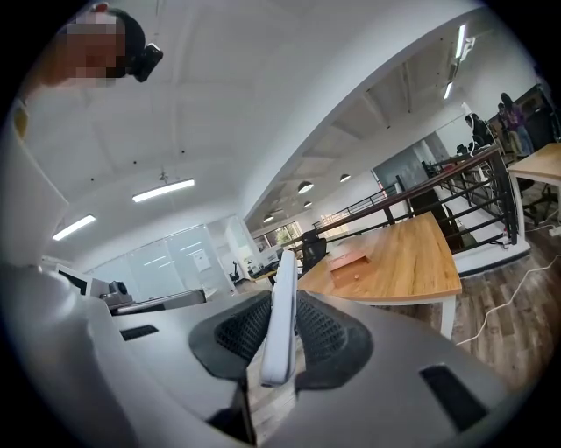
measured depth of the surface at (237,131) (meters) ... 2.6
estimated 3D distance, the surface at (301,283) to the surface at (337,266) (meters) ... 0.4
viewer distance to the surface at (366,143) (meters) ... 5.1
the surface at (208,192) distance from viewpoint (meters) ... 3.6
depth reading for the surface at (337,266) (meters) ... 0.8
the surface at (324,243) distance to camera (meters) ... 1.5
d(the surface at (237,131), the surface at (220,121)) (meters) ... 0.5
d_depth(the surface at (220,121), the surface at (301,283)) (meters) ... 1.2
